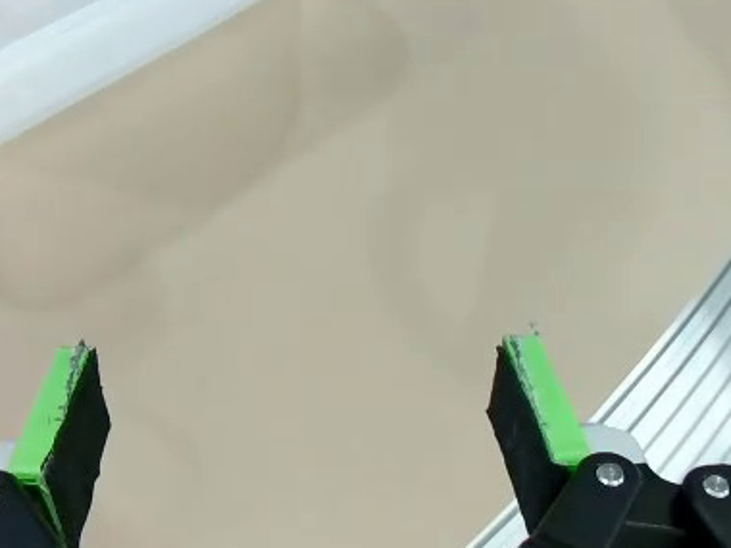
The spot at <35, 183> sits 39 cm from the camera.
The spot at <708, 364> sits 70 cm from the camera.
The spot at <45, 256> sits 38 cm from the camera.
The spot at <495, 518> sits 43 cm from the camera.
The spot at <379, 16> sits 49 cm from the camera.
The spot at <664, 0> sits 61 cm from the camera.
